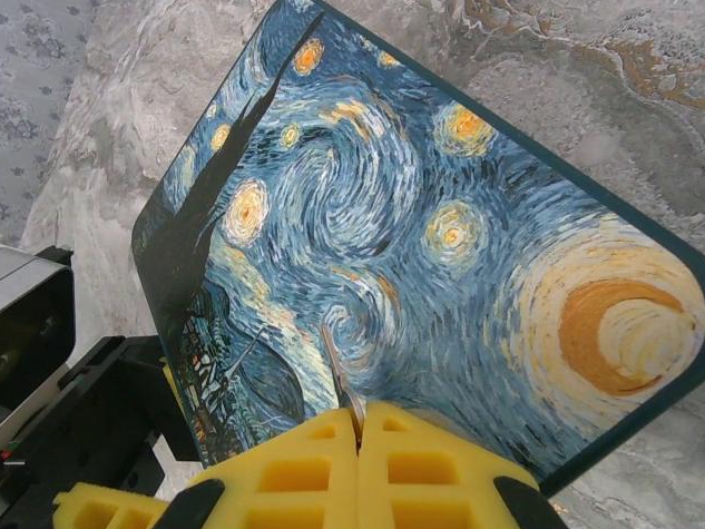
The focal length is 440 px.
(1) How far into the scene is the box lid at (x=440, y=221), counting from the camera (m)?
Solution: around 0.099 meters
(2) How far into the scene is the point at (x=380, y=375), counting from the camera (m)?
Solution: around 0.103 meters
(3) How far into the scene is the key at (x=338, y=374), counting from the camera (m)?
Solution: around 0.108 meters
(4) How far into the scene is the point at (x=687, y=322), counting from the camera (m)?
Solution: around 0.069 meters
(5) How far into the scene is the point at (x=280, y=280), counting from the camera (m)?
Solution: around 0.126 meters
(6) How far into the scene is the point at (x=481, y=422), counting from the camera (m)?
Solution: around 0.087 meters
